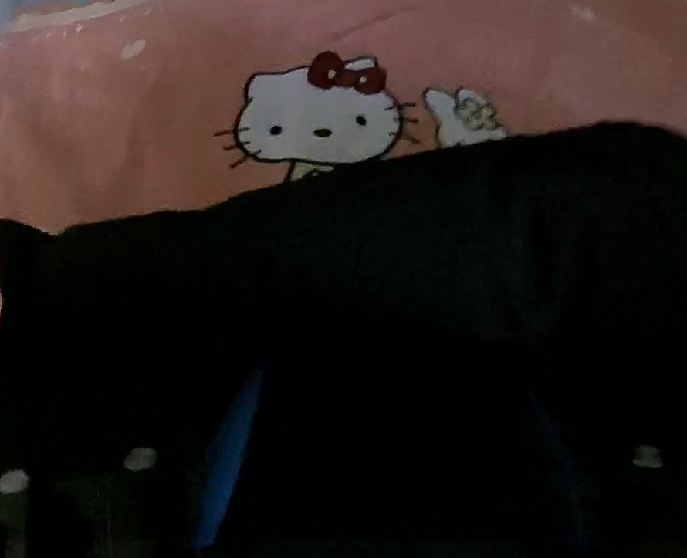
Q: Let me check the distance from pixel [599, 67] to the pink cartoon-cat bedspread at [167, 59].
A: Roughly 46 centimeters.
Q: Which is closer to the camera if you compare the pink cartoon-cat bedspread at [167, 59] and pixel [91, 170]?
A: Pixel [91, 170].
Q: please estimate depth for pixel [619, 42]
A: Roughly 45 centimeters.
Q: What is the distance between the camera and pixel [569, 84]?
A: Roughly 40 centimeters.
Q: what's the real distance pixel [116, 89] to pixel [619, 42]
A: Roughly 56 centimeters.
